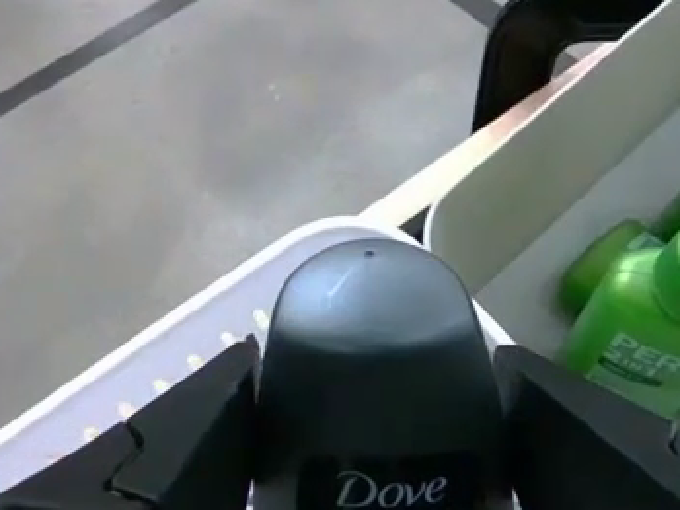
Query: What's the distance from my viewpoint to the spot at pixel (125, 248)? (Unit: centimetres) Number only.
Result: 133
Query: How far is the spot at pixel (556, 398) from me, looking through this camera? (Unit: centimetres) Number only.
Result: 8
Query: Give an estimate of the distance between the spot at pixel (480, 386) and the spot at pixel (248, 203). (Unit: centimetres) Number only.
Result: 128
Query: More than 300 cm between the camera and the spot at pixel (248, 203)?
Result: no
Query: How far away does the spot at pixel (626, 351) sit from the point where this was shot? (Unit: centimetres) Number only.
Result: 16
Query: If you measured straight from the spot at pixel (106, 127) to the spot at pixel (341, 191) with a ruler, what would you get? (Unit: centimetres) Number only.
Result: 62
